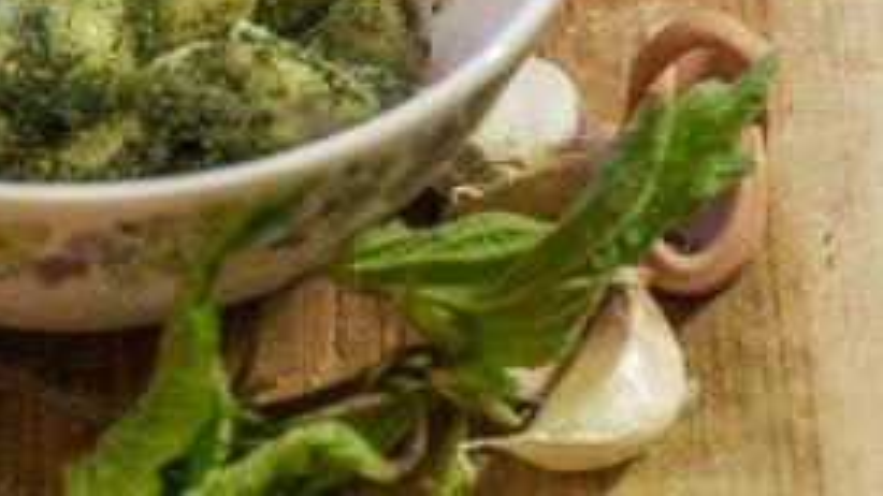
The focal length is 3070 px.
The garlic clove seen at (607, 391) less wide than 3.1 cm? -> Yes.
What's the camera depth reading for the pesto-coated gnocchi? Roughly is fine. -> 43 cm.
